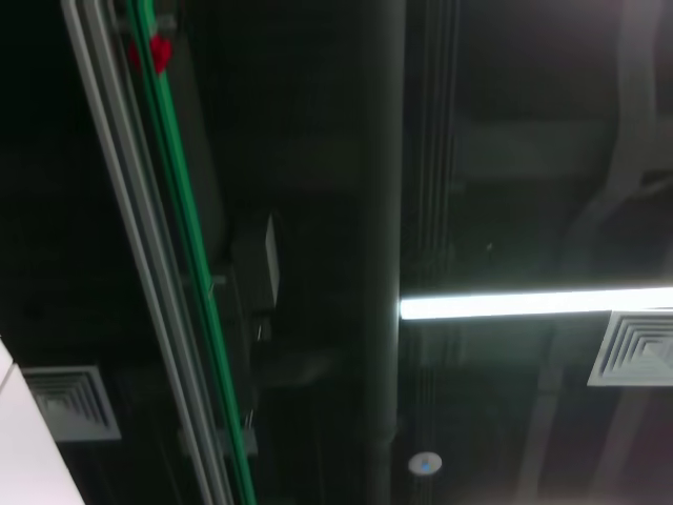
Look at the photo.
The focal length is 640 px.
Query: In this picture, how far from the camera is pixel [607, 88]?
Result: Somewhere near 230.9 cm.
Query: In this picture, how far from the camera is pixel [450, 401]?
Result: Somewhere near 342.9 cm.
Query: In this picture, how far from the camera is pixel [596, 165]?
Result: Somewhere near 250.0 cm.
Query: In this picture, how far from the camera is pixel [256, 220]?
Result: Somewhere near 256.4 cm.
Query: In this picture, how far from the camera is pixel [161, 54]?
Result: Somewhere near 194.6 cm.
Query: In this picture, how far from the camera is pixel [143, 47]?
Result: Somewhere near 190.3 cm.
